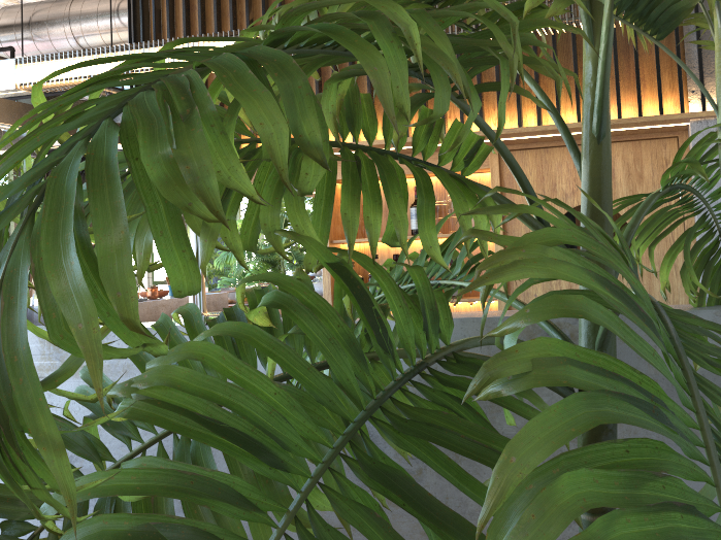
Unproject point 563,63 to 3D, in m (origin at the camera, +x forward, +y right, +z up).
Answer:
(4.62, 1.05, 1.07)

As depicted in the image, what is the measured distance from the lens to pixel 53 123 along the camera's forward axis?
1106 mm

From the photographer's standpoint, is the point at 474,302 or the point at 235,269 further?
the point at 235,269

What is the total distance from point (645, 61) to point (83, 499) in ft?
12.9

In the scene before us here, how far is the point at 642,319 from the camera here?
1.08m

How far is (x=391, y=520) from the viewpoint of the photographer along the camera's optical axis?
3.35 metres

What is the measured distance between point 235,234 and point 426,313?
376mm

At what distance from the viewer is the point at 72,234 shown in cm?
85

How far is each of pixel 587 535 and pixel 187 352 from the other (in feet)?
2.49

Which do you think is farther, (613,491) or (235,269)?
(235,269)

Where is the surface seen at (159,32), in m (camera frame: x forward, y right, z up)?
(5.37, -1.19, 1.41)

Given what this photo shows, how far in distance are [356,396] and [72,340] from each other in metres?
0.64

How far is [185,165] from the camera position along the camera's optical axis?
2.86ft

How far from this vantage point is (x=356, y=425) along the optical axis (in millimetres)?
1429

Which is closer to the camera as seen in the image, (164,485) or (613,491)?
(613,491)

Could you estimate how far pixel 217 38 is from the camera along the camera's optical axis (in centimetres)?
137

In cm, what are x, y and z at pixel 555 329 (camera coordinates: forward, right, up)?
(216, 46, -14)

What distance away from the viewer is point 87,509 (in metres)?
1.81

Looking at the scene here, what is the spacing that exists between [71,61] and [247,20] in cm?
118

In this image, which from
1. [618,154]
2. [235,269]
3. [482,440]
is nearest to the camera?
[482,440]

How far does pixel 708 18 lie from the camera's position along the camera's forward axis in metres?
2.39

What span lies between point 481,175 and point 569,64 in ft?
3.43

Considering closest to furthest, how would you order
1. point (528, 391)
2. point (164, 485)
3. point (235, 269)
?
1. point (164, 485)
2. point (528, 391)
3. point (235, 269)
